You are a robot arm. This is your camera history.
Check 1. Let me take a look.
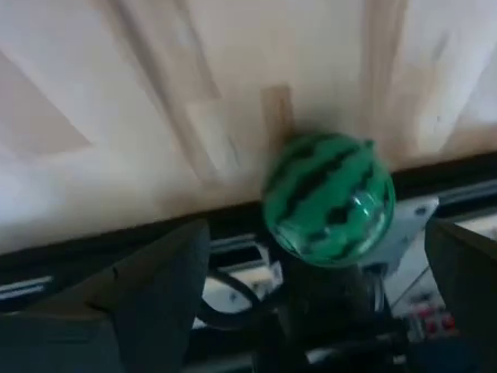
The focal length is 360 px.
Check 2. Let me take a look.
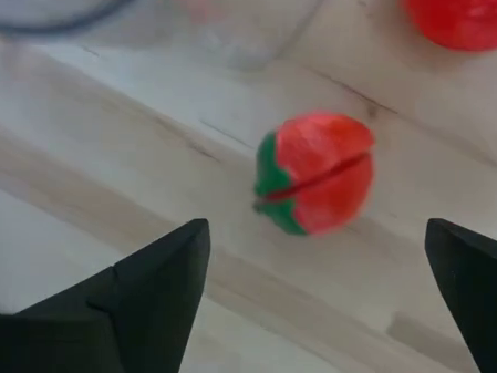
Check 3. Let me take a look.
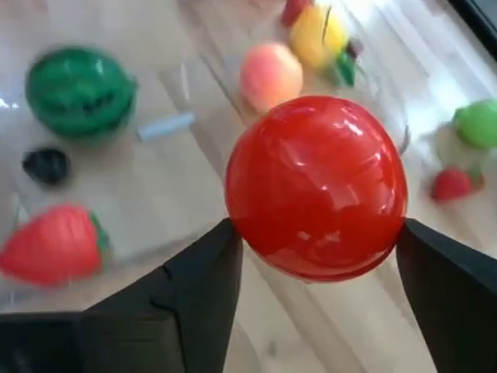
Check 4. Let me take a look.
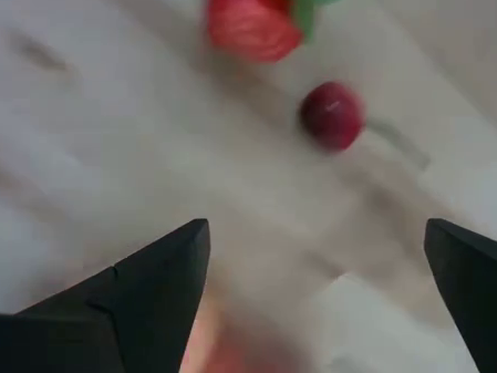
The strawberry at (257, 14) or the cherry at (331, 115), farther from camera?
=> the cherry
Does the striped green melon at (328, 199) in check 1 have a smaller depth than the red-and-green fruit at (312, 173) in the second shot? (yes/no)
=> no
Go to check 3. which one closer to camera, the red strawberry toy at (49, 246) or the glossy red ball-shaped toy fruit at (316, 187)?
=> the glossy red ball-shaped toy fruit
